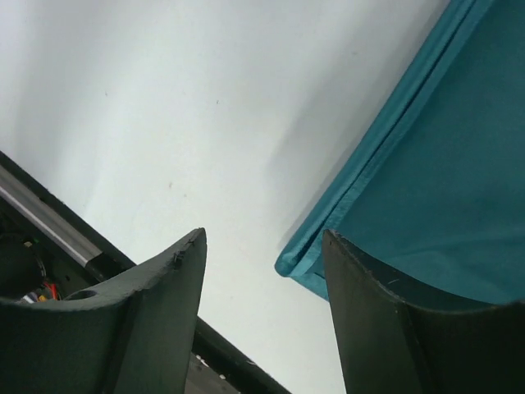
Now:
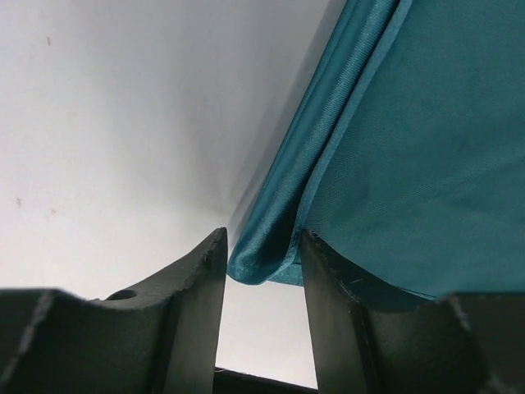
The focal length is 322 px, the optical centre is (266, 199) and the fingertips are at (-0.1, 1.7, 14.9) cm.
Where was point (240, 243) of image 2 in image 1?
[287, 247]
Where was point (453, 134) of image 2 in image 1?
[460, 200]
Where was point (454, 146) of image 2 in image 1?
[459, 211]
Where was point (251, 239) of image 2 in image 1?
[295, 245]
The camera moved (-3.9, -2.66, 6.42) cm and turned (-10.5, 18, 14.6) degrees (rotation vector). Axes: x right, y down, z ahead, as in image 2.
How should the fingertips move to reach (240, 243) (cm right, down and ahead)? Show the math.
Match in image 1: (287, 247)
Lens distortion: small
With the camera's turn undone = (287, 247) rotated by (10.5, -18, -14.6) degrees = (189, 194)
Parallax in x = 189 - 240 = -51 px
Pixels from centre = 189 - 266 = -77 px
Depth = (focal length × move right - pixels from centre × move ahead) / parallax = (322 × (-3.9) - (-77) × 6.42) / (-51) = (-1255.8 - (-494.34)) / (-51) = -761.46 / (-51) = 14.9 cm
Right of the camera = (x - centre x) × depth / focal length = (240 - 266) × 14.9 / 322 = -1.2 cm
Down from the camera = (y - centre y) × depth / focal length = (243 - 199) × 14.9 / 322 = 2.0 cm
From the fingertips = (right, down, depth) - fingertips = (-1.2, 2.0, 14.9) - (-0.1, 1.7, 14.9) = (-1.1, 0.3, 0.0) cm
Between the fingers? yes
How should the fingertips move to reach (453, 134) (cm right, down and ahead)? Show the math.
Match in image 1: (460, 200)
Lens distortion: small
With the camera's turn undone = (460, 200) rotated by (10.5, -18, -14.6) degrees = (332, 111)
Parallax in x = 332 - 453 = -121 px
Pixels from centre = 332 - 266 = 66 px
Depth = (focal length × move right - pixels from centre × move ahead) / parallax = (322 × (-3.9) - 66 × 6.42) / (-121) = (-1255.8 - 423.72) / (-121) = -1679.52 / (-121) = 13.9 cm
Right of the camera = (x - centre x) × depth / focal length = (453 - 266) × 13.9 / 322 = 8.1 cm
Down from the camera = (y - centre y) × depth / focal length = (134 - 199) × 13.9 / 322 = -2.8 cm
From the fingertips = (right, down, depth) - fingertips = (8.1, -2.8, 13.9) - (-0.1, 1.7, 14.9) = (8.2, -4.5, -1.0) cm
Between the fingers? no
